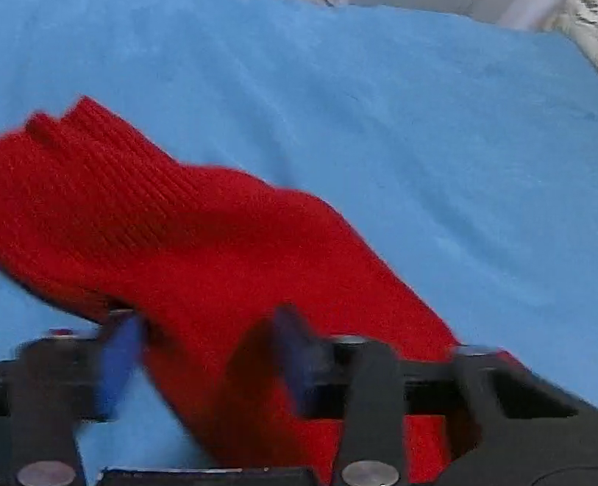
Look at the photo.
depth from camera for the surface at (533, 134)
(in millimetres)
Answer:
495 millimetres
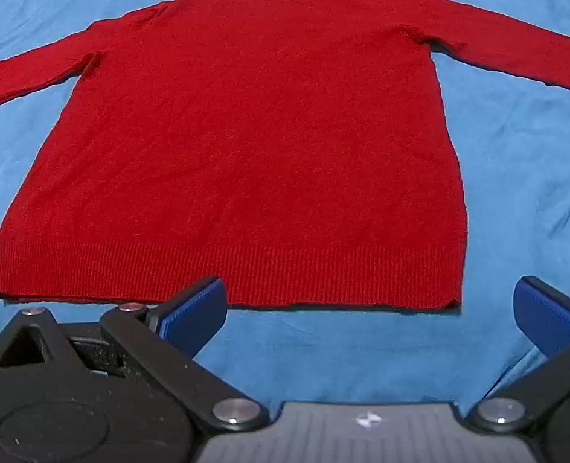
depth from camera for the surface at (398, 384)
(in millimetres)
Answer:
292 millimetres
